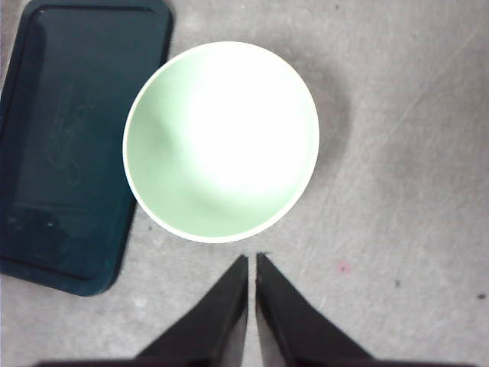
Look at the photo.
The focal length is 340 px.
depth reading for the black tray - 31.2 centimetres.
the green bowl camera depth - 28.9 centimetres.
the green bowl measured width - 13.8 centimetres.
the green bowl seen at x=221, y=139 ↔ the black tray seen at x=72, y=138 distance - 13.6 centimetres.
